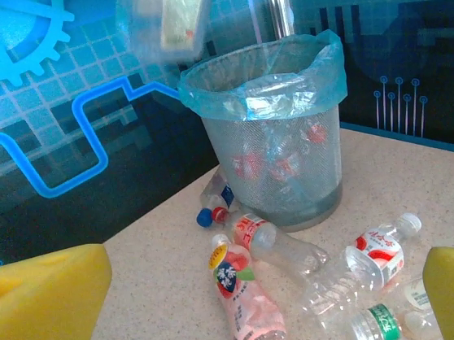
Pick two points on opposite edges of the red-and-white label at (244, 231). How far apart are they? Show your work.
Actual size ≈ 5.3 cm
Opposite edges: (237, 243), (255, 216)
Size in the image = √((255 − 237)² + (243 − 216)²) = 32 px
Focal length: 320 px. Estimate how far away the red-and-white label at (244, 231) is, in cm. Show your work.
Depth = focal length × actual size / size in the image = 320 × 5.3 / 32 = 53.0 cm
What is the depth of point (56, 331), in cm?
7.2
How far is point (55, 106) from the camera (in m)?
0.55
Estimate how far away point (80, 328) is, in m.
0.08
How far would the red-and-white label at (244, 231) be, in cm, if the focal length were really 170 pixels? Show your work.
Depth = focal length × actual size / size in the image = 170 × 5.3 / 32 = 28.2 cm
